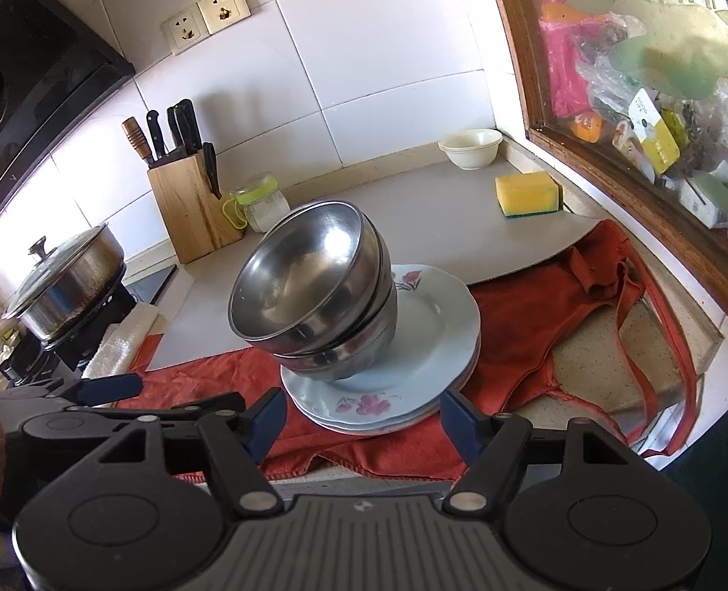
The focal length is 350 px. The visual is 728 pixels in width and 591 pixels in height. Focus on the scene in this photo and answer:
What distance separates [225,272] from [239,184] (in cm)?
23.6

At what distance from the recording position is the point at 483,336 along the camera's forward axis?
313 millimetres

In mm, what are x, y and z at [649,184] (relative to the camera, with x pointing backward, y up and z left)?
(-282, 126, -309)

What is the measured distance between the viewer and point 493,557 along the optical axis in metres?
0.040

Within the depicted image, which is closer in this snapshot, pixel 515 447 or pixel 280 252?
pixel 515 447

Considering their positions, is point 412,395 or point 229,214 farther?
point 229,214

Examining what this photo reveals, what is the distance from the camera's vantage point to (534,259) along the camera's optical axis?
36.6 centimetres

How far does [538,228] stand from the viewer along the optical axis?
0.420m

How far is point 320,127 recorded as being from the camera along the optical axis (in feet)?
2.255

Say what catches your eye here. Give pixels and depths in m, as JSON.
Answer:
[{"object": "red cloth", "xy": [526, 315], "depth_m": 0.316}, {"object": "pot", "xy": [67, 287], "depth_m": 0.448}, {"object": "yellow sponge", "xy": [526, 193], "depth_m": 0.439}]

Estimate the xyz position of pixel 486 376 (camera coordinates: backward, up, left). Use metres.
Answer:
(-0.277, -0.066, -0.101)

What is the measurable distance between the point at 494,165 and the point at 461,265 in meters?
0.336

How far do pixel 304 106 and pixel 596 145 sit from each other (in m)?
0.546

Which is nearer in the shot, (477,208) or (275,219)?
(477,208)

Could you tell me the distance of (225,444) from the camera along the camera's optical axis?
0.074 metres

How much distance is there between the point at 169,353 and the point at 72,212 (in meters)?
0.601

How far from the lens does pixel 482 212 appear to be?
50.6 centimetres

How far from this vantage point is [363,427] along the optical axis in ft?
0.845
